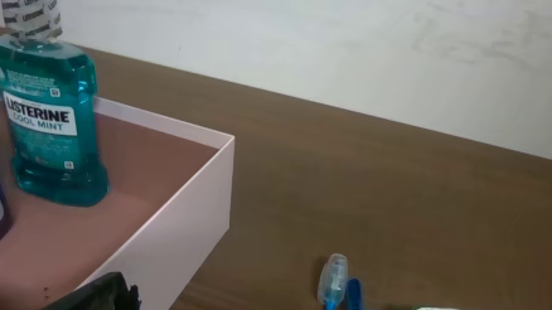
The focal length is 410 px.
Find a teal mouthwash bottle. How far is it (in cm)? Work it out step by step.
Location: (40, 68)
Endpoints: (6, 104), (96, 81)
Size in the image = √((96 − 6)² + (104 − 81)²) = 93 px
Actual size ≈ 7.0 cm
Distance = focal length × actual size / size in the image = 410 × 7.0 / 93 = 30.9 cm
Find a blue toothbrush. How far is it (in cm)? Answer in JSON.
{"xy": [334, 271], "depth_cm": 31.1}
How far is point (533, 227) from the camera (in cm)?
44.9
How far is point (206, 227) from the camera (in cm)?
30.4
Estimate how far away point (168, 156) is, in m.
0.337
